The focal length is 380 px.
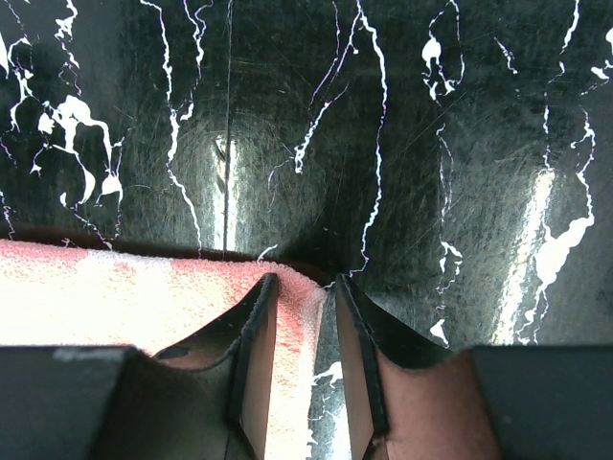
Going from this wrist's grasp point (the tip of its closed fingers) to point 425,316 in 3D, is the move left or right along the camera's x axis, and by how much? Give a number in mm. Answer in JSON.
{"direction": "right", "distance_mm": 49}

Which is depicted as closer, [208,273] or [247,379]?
[247,379]

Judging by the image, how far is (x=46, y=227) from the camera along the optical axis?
0.16 metres

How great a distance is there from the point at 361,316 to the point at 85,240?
0.13 metres

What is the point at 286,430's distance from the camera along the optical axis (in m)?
0.17

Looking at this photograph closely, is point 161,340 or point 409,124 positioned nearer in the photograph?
point 409,124

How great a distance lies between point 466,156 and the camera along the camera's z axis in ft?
0.43

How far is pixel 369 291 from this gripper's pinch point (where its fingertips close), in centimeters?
2.6

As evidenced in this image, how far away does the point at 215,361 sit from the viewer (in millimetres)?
64

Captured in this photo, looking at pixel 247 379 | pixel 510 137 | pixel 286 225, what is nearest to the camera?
pixel 247 379

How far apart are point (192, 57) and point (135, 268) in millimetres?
85

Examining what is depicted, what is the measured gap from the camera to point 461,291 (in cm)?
14.6

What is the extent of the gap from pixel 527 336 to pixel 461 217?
2.28 inches

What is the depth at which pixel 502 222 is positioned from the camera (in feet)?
0.45

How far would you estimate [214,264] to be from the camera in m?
0.15

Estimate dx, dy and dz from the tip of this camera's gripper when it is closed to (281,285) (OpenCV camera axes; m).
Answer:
(-0.010, 0.001, 0.000)

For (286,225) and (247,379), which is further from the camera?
(286,225)

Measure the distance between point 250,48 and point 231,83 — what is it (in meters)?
0.01

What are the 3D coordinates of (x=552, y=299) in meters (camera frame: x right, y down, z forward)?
(0.093, 0.025, 0.142)

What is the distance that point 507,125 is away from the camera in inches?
4.92

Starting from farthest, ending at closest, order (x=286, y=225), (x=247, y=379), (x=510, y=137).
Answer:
(x=286, y=225), (x=510, y=137), (x=247, y=379)

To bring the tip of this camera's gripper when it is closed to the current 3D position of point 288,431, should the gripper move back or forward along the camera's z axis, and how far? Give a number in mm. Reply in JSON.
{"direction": "forward", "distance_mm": 21}

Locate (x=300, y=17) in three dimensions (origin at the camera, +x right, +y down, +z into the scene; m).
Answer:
(-0.003, -0.072, 0.124)

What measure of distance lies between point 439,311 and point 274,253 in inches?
2.77

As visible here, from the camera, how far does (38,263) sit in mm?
157

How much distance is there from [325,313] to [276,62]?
0.324 ft

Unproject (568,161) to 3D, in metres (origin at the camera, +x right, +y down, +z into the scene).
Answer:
(0.088, -0.025, 0.126)
